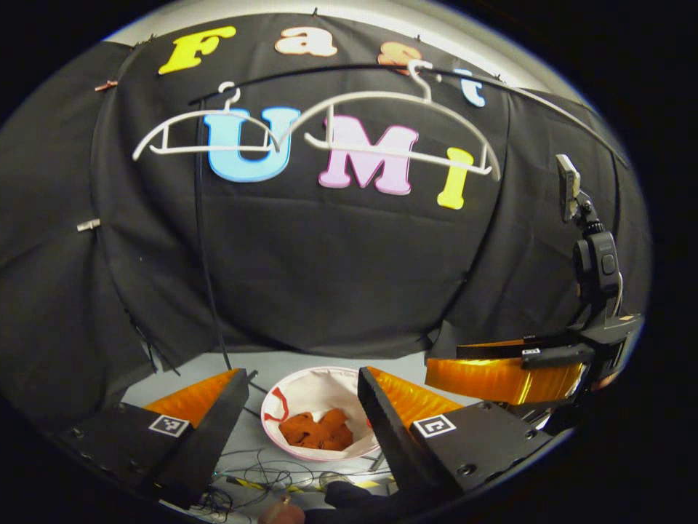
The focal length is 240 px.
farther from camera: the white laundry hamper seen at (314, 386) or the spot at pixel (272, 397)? The white laundry hamper seen at (314, 386) is more distant.
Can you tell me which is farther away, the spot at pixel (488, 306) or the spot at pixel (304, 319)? That would be the spot at pixel (304, 319).
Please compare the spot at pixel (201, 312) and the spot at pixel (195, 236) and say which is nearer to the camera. Pretty sure it's the spot at pixel (195, 236).
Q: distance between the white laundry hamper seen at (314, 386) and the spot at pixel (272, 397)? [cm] Around 17.4 centimetres, point to point.
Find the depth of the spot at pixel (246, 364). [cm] Roughly 110.5 centimetres from the viewpoint.
